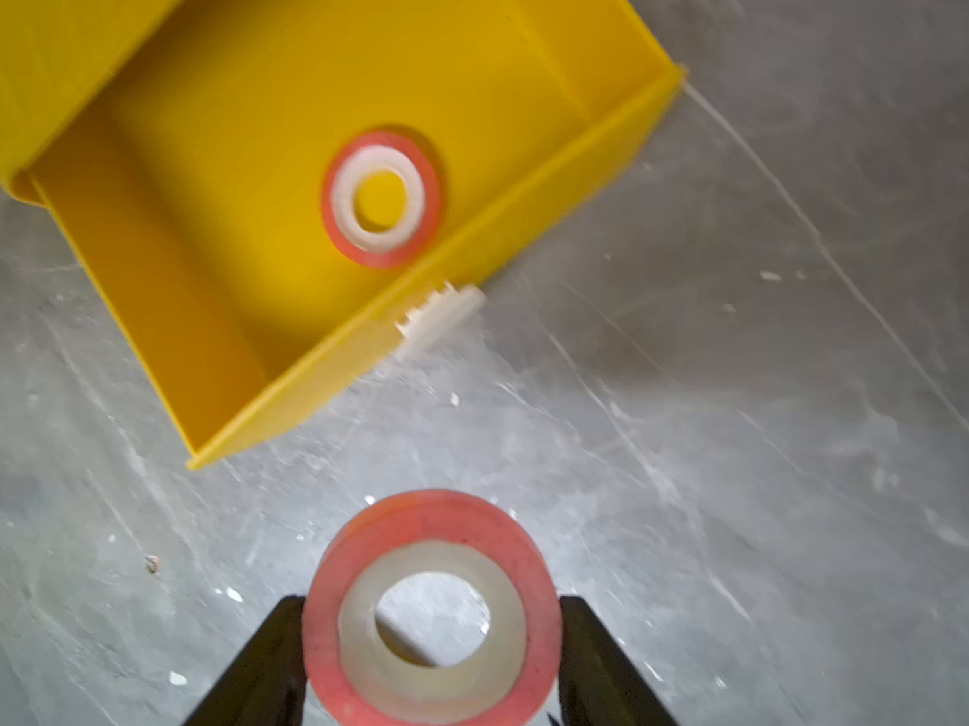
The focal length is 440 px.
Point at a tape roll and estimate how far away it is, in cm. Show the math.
Location: (448, 711)
Opposite edges: (303, 623), (560, 623)
Apparent size = 560 - 303 = 257 px
Physical size ≈ 5.0 cm
Distance = focal length · physical size / apparent size = 440 · 5.0 / 257 = 8.6 cm
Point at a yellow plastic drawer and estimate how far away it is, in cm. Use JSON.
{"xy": [518, 64], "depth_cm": 18.2}
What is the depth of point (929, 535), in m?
0.157
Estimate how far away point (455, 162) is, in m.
0.190
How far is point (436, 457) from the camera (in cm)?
20.0
